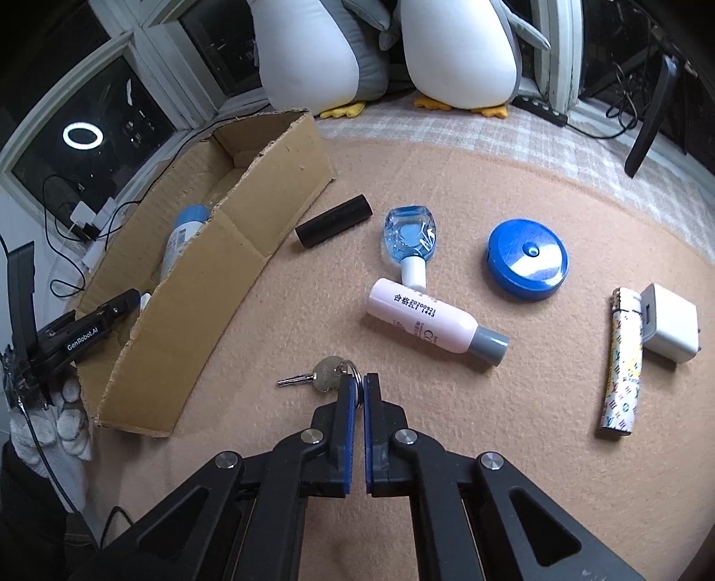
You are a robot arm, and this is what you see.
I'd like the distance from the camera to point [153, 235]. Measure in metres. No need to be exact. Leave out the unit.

0.23

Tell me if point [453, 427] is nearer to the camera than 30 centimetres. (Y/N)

Y.

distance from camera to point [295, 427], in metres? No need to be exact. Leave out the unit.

0.14

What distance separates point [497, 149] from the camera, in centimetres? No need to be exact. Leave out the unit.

19

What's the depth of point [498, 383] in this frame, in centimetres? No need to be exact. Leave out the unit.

12

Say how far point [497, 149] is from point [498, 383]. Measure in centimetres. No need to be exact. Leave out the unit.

20

